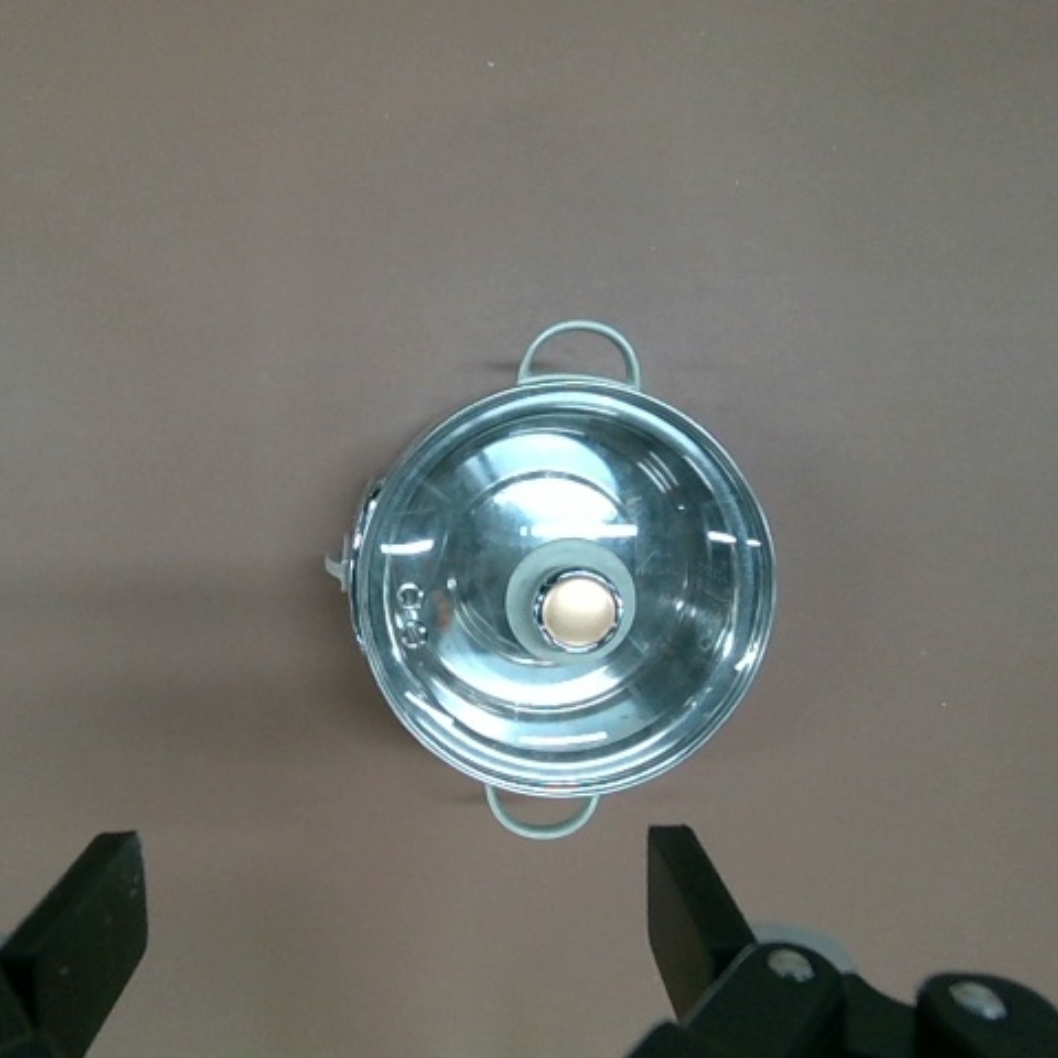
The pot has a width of two hundred sixty-six millimetres.
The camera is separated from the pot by four hundred seventy-three millimetres.
